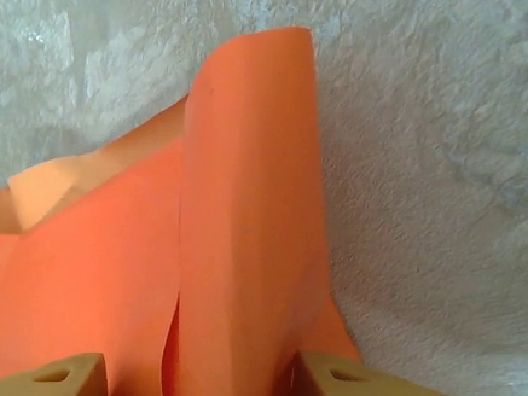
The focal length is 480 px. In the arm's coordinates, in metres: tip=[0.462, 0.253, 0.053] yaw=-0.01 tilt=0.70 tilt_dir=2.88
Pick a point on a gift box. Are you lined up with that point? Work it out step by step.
Gift box: pixel (41, 191)
Going straight down, the gripper lands at: (201, 373)
Error right in the picture ~ -0.098 m
Error up in the picture ~ 0.013 m
Picture right, in the arm's axes = (cos(yaw), sin(yaw)) = (cos(-0.01), sin(-0.01)) = (1.000, -0.010)
Picture up, in the arm's axes = (-sin(yaw), cos(yaw)) = (0.010, 1.000)
Move = error right * picture right + error up * picture up = -0.098 * (1.000, -0.010) + 0.013 * (0.010, 1.000) = (-0.098, 0.014) m
New position = tip + move = (0.462, 0.253) + (-0.098, 0.014) = (0.364, 0.267) m
Distance to move = sqrt((-0.098)**2 + 0.014**2) = 0.099 m
Lined up (within 0.02 m)? 0.099 >= 0.02, so no
